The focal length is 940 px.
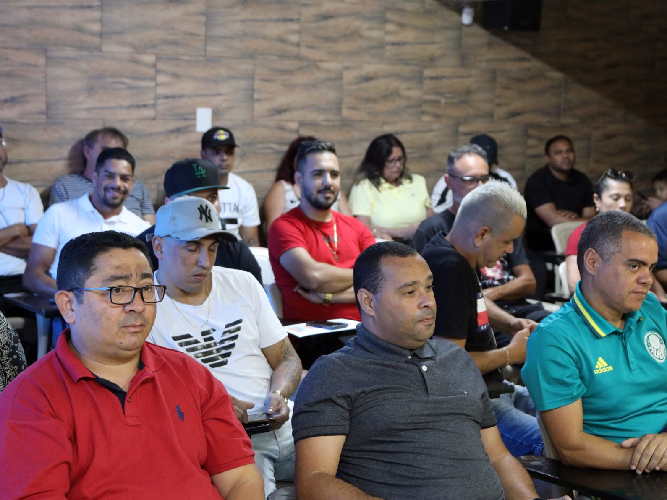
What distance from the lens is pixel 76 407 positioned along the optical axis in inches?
74.6

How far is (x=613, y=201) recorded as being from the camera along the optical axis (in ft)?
16.7

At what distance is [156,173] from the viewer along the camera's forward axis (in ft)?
19.9

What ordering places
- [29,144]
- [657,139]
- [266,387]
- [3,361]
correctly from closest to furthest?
[3,361] → [266,387] → [29,144] → [657,139]

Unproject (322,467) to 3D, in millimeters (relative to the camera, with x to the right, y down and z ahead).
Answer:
(-25, 493, 2127)

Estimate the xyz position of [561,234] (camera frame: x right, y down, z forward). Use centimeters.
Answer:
(144, -10, 590)

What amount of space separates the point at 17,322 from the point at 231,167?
5.72 feet

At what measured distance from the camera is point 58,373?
6.35 feet

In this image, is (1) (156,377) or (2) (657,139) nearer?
(1) (156,377)

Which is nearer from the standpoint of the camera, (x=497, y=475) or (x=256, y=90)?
(x=497, y=475)

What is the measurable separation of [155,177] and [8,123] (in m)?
0.95

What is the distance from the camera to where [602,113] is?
8.14 metres

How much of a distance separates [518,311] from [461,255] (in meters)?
1.82

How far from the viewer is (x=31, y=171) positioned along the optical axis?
221 inches

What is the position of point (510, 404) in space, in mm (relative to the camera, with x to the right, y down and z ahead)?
(601, 527, 3174)

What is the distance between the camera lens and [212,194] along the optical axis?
14.2ft

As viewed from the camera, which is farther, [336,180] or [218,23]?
[218,23]

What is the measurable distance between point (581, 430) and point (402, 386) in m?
0.56

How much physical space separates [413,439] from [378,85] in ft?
16.3

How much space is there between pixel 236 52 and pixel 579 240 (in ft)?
13.1

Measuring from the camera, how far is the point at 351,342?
7.85 feet

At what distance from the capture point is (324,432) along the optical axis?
2.16 meters

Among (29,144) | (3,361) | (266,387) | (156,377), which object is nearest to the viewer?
(156,377)
